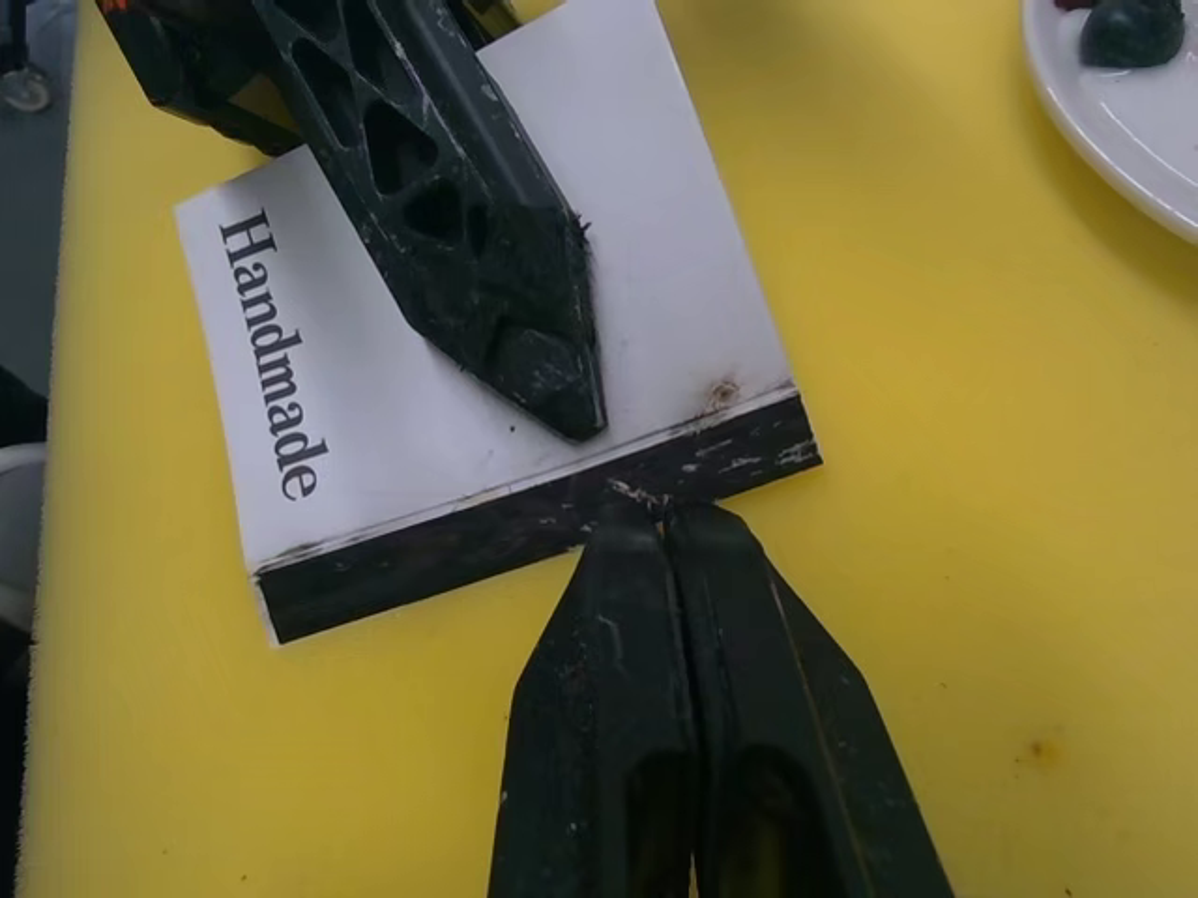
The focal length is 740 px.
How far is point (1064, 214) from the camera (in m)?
0.124
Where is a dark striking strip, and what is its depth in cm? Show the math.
Location: (543, 534)
Edges: (265, 608), (812, 429)
Apparent span = sqrt((812 - 265)**2 + (608 - 429)**2) = 576 px
True span ~ 8.3 cm
Distance from the camera = focal length * true span / apparent span = 740 * 8.3 / 576 = 10.7 cm
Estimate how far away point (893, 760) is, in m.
0.061
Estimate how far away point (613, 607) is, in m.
0.071
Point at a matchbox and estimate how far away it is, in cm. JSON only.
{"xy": [416, 427], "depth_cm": 10.7}
